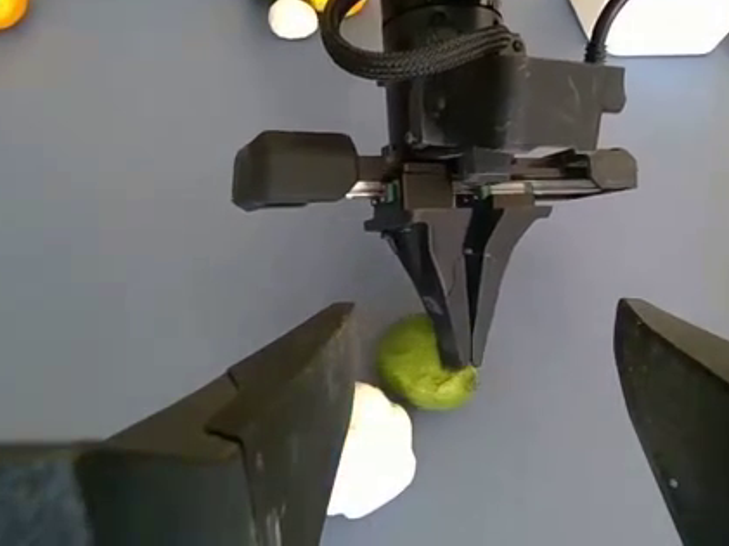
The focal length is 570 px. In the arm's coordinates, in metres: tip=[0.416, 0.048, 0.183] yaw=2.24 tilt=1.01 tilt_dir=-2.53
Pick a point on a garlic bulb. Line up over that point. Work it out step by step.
Garlic bulb: at (367, 453)
Going straight down, the gripper lands at: (412, 526)
Offset right in the image ~ -0.022 m
Offset up in the image ~ 0.022 m
Image right, in the arm's axes = (cos(yaw), sin(yaw)) = (cos(2.24), sin(2.24)) = (-0.620, 0.784)
Image up, in the arm's axes = (-sin(yaw), cos(yaw)) = (-0.784, -0.620)
Move = offset right * image right + offset up * image up = -0.022 * (-0.620, 0.784) + 0.022 * (-0.784, -0.620) = (-0.004, -0.031) m
Target = tip + move = (0.416, 0.048) + (-0.004, -0.031) = (0.412, 0.017) m
Distance to move = sqrt((-0.004)**2 + (-0.031)**2) = 0.031 m
Lined up already (within 0.02 m)? 0.031 >= 0.02, so no
